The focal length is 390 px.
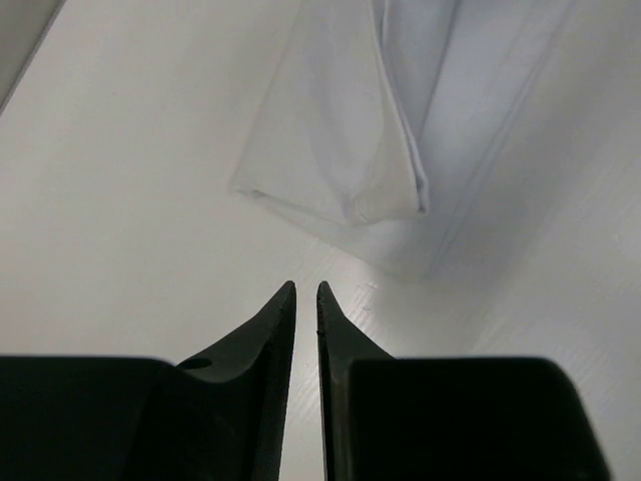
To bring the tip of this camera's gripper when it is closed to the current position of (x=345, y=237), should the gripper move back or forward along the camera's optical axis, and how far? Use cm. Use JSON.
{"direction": "forward", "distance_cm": 14.9}

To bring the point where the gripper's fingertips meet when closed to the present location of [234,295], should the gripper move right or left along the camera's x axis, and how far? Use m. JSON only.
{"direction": "left", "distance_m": 0.064}

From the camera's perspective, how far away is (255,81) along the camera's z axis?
323mm

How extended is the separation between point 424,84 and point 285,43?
11.8 cm

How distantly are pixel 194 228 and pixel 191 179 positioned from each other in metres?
0.042

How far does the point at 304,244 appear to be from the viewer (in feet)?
1.006

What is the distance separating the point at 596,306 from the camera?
0.833 feet

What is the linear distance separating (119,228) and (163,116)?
107 mm

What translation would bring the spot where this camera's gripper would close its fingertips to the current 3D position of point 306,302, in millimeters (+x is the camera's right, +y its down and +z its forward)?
(-4, 28, 155)

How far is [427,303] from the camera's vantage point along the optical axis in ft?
0.923

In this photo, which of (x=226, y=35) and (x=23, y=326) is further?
(x=23, y=326)

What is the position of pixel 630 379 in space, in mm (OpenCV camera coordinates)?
(197, 86, 247)

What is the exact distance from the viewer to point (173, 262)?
0.336 m

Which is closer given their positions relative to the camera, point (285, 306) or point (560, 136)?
point (285, 306)

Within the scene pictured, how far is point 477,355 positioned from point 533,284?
0.062 metres

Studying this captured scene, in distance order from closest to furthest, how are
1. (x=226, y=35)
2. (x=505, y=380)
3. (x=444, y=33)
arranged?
(x=505, y=380), (x=444, y=33), (x=226, y=35)

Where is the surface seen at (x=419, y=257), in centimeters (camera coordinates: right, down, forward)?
(7.1, 0.9, 28.4)

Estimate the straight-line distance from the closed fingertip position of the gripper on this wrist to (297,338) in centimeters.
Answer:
16.6

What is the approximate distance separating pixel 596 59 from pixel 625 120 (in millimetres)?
45

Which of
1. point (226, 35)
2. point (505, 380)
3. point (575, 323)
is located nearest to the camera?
point (505, 380)

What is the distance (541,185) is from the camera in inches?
10.42

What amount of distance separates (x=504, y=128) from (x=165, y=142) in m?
0.273

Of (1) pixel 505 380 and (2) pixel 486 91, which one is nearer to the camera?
(1) pixel 505 380

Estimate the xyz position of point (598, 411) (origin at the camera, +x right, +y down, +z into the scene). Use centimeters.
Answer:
(17.9, 10.8, 25.1)

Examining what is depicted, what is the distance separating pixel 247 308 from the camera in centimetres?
31.7

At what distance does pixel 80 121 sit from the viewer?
1.207 ft

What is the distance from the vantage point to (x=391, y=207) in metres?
0.287
